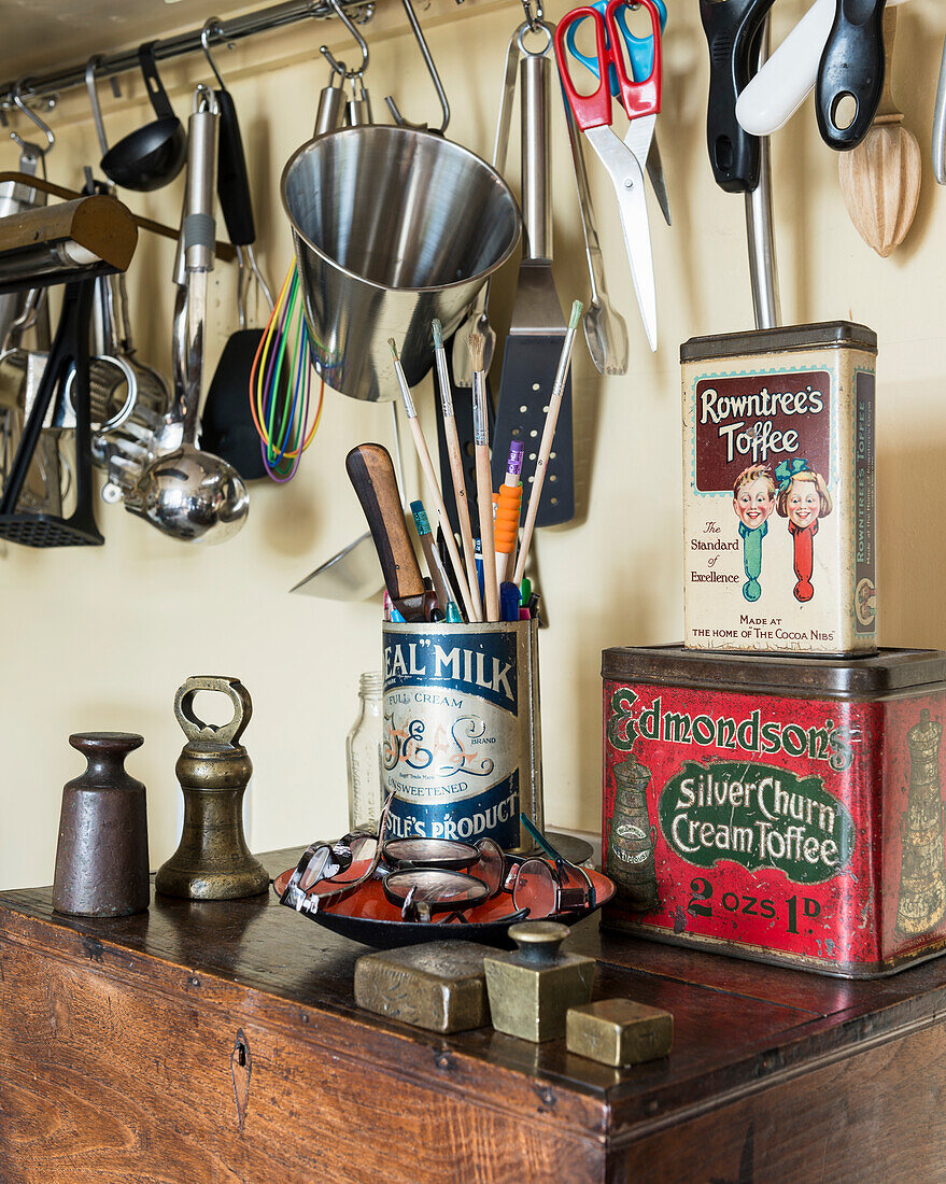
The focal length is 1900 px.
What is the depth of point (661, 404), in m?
1.16
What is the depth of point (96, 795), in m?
0.98
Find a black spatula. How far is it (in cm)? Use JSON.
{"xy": [239, 344], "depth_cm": 133.6}
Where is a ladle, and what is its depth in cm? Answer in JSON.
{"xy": [178, 462], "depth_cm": 128.7}
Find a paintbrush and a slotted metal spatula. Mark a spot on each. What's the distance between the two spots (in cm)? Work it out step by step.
Paintbrush: pixel (457, 466), depth: about 102.6 cm
Slotted metal spatula: pixel (535, 319), depth: about 115.0 cm
Offset in the image plane: about 10.8 cm
Depth offset = 115.0 - 102.6 = 12.4 cm
Straight-line distance = sqrt(offset in the image plane^2 + depth offset^2) = sqrt(10.8^2 + 12.4^2) = 16.4 cm
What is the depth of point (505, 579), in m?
1.03
